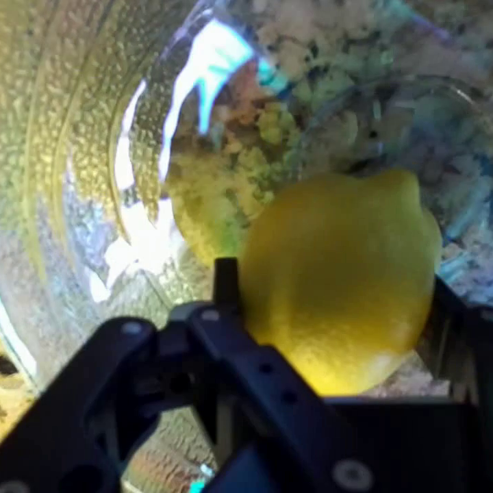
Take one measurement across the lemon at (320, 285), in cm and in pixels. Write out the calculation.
Physical size ≈ 5.4 cm
Opposite edges: (241, 292), (434, 276)
Size in the image = √((434 − 241)² + (292 − 276)²) = 194 px
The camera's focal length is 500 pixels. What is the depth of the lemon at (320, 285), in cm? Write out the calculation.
Depth = focal length × physical size / size in the image = 500 × 5.4 / 194 = 13.9 cm
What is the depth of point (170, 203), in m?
0.246
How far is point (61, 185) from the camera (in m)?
0.181
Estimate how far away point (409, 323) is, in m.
0.138
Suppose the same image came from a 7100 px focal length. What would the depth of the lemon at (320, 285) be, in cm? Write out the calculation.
Depth = focal length × physical size / size in the image = 7100 × 5.4 / 194 = 197.6 cm
